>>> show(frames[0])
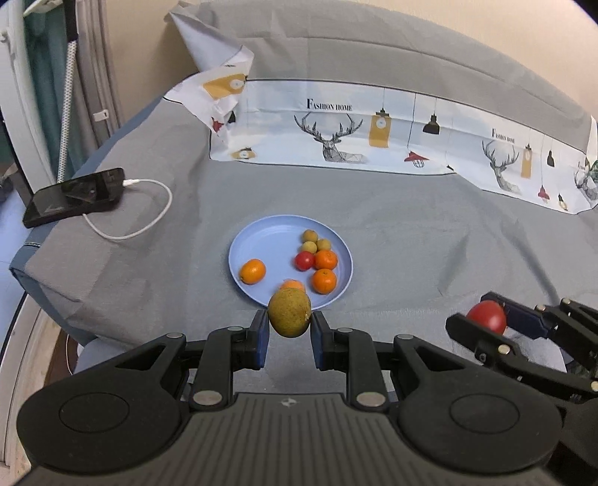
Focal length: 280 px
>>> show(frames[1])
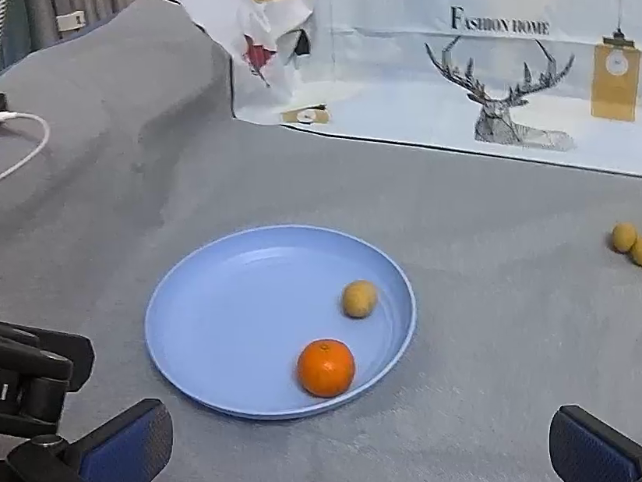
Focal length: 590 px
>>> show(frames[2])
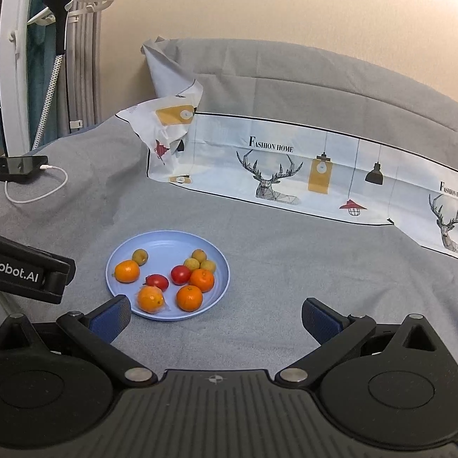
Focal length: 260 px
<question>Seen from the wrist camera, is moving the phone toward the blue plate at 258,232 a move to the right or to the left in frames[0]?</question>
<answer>right</answer>
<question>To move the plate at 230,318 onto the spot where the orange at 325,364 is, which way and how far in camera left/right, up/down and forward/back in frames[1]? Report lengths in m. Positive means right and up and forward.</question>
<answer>(+0.075, -0.023, -0.063)</answer>
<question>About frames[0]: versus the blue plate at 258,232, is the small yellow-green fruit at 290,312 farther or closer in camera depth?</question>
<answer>closer</answer>
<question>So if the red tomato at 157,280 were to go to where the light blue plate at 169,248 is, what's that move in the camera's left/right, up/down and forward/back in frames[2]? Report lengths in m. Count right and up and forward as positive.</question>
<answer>(+0.002, +0.042, +0.086)</answer>
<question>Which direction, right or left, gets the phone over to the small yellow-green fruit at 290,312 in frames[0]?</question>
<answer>right</answer>
